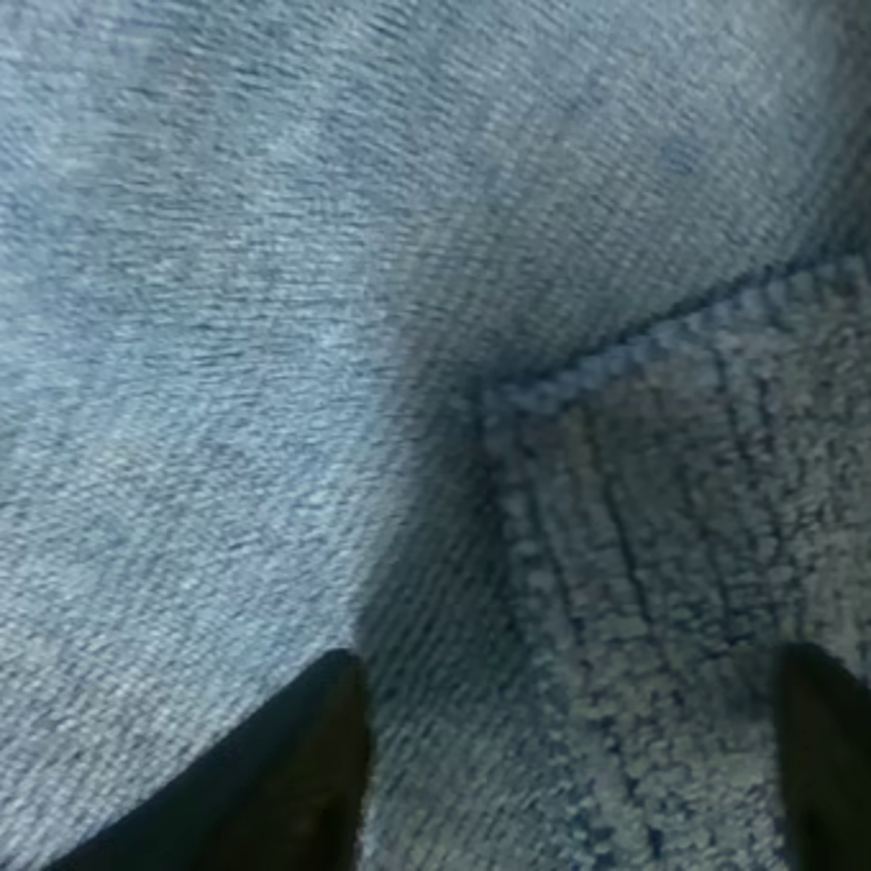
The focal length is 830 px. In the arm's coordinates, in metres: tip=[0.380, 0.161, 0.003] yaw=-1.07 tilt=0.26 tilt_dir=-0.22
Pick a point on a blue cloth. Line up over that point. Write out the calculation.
Blue cloth: pixel (213, 208)
Where the gripper would land: (554, 695)
Offset right in the image ≈ -0.036 m
Offset up in the image ≈ 0.056 m
Image right, in the arm's axes = (cos(yaw), sin(yaw)) = (cos(-1.07), sin(-1.07)) = (0.480, -0.877)
Image up, in the arm's axes = (-sin(yaw), cos(yaw)) = (0.877, 0.480)
Move = offset right · image right + offset up · image up = -0.036 · (0.480, -0.877) + 0.056 · (0.877, 0.480) = (0.032, 0.058) m
Target = tip + move = (0.380, 0.161) + (0.032, 0.058) = (0.412, 0.219) m
Length of the move = √(0.032² + 0.058²) = 0.066 m
Lined up before the move (within 0.02 m)? 0.066 ≥ 0.02, so no
